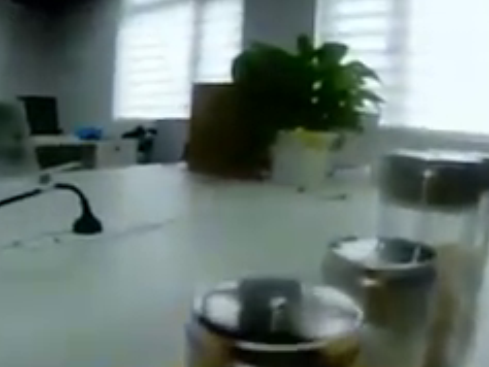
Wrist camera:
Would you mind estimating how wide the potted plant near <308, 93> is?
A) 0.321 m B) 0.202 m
A)
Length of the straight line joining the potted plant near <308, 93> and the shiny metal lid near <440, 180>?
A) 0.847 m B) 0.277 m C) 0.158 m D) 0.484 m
A)
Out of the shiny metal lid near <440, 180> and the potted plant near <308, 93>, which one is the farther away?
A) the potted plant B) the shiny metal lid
A)
